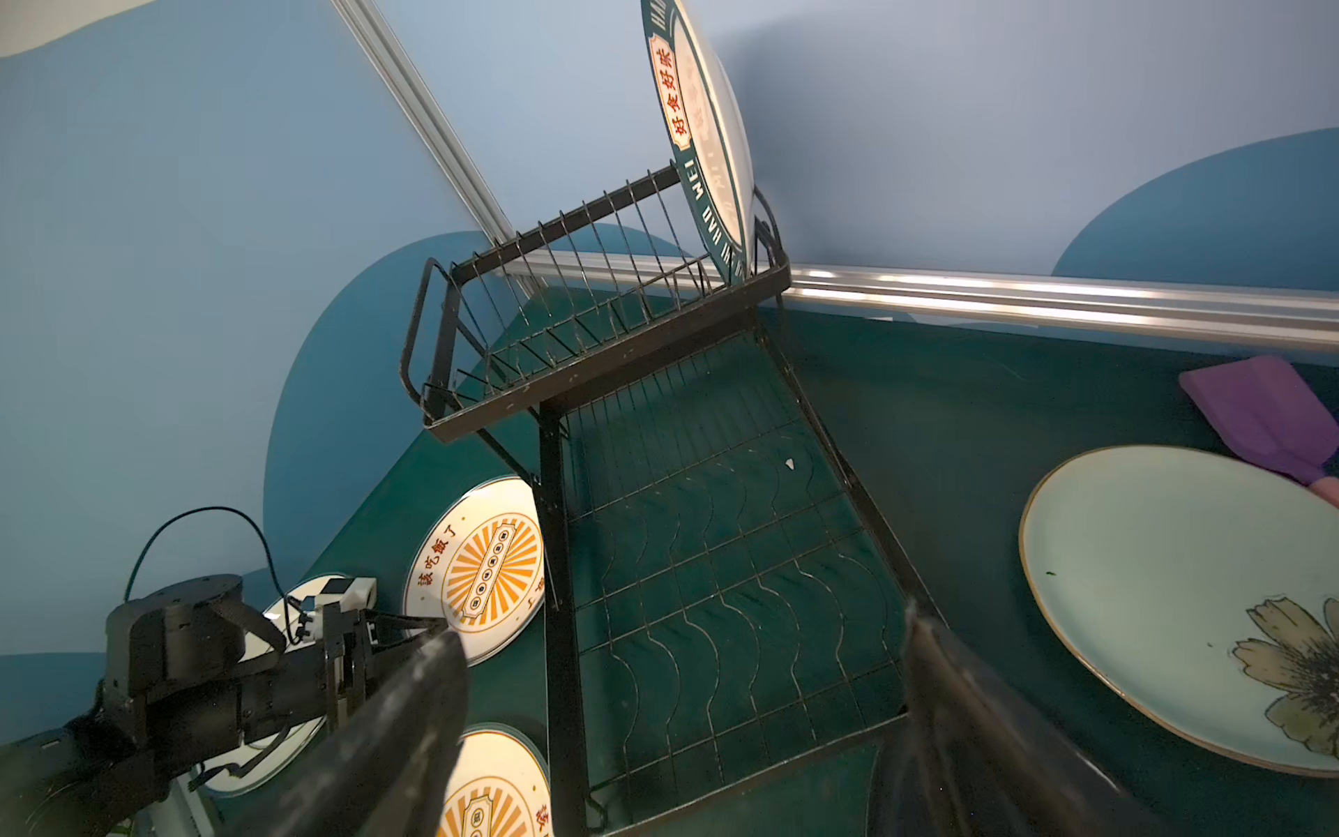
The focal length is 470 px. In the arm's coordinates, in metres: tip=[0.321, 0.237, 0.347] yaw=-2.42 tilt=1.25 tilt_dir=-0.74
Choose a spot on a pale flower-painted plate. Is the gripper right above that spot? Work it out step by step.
Pale flower-painted plate: at (1178, 550)
Where the gripper would land: (821, 803)
Gap right in the image ≈ 0.281 m
Gap up in the image ≈ 0.119 m
Image right, in the arm's axes = (cos(yaw), sin(yaw)) = (cos(-2.42), sin(-2.42)) = (-0.751, -0.661)
Image up, in the arm's axes = (-sin(yaw), cos(yaw)) = (0.661, -0.751)
Move = gap right × image right + gap up × image up = 0.281 × (-0.751, -0.661) + 0.119 × (0.661, -0.751) = (-0.132, -0.275) m
Target = tip + move = (0.321, 0.237) + (-0.132, -0.275) = (0.189, -0.038) m
Distance to move = √((-0.132)² + (-0.275)²) = 0.305 m
Lined up (within 0.02 m)? 0.305 ≥ 0.02, so no
